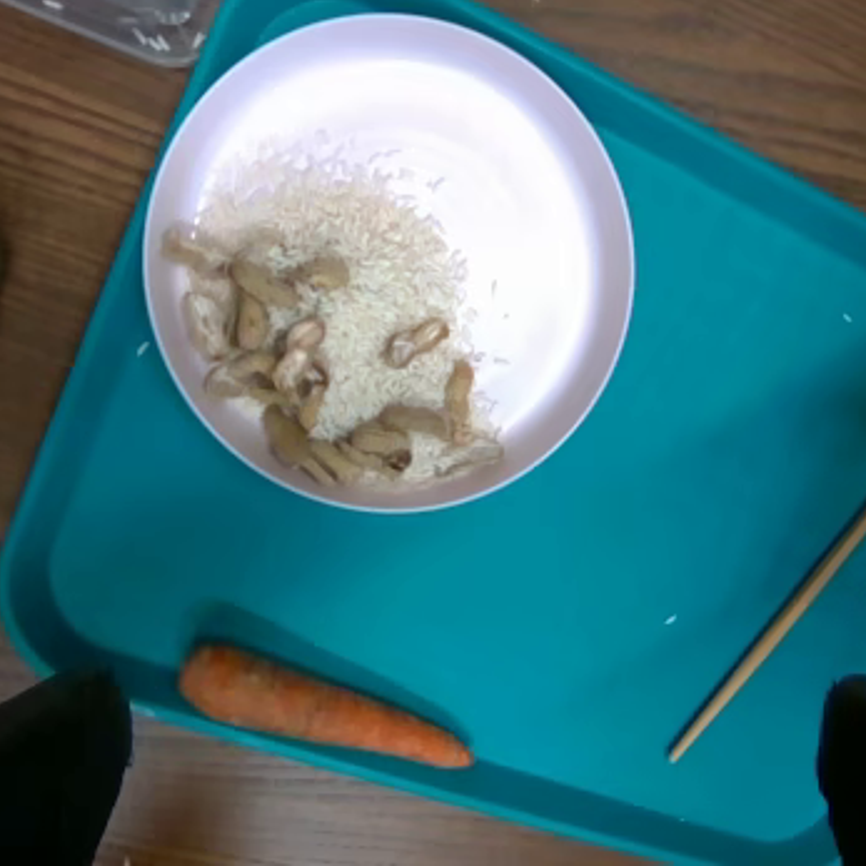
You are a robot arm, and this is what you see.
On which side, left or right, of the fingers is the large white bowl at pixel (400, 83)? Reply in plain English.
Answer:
Looks like left.
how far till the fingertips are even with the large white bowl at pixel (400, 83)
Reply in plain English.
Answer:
0.26m or so.
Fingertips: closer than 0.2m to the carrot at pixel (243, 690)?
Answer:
nope
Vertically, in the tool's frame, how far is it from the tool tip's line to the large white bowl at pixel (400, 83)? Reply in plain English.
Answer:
It's 0.05m up.
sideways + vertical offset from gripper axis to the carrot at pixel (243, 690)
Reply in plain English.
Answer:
Move 0.09m left and 0.16m down.
